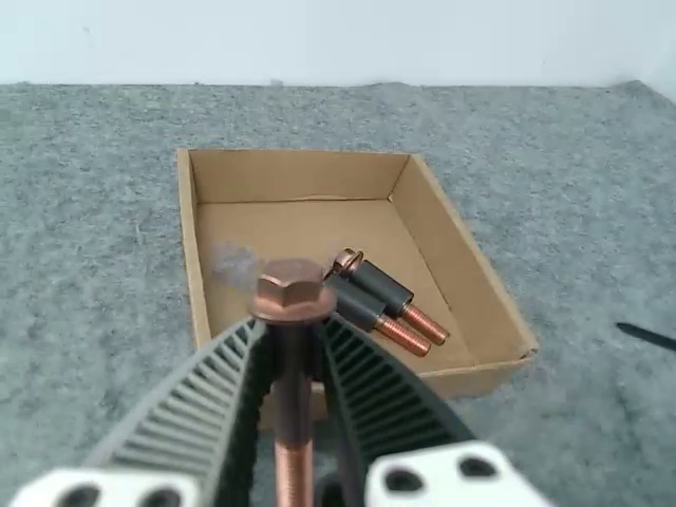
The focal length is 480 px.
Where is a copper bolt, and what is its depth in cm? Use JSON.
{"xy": [292, 298], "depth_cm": 10.9}
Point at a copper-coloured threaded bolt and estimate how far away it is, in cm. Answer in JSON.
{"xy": [405, 337], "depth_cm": 23.0}
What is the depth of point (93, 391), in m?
0.193
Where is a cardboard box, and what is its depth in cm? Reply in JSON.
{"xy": [308, 205], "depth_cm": 28.6}
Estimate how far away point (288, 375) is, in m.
0.119
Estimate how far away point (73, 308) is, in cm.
21.5
